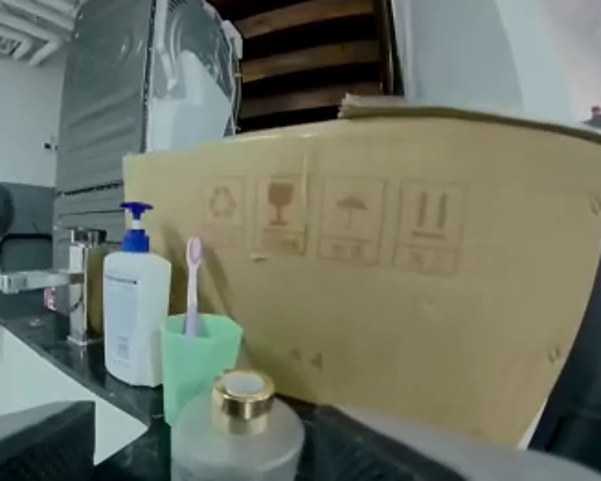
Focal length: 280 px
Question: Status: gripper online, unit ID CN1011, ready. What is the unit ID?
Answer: CN1011

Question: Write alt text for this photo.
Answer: Toiletries beside a faucet with a big cardboard box behind them.

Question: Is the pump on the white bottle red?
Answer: No, the pump is blue.

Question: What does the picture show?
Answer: A black counter by a faucet holds a white pump bottle, a green cup with a toothbrush and a frosted container with a gold neck, in front of a large cardboard box.

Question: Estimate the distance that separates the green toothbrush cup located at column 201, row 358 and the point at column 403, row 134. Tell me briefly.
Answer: Somewhere around 229mm.

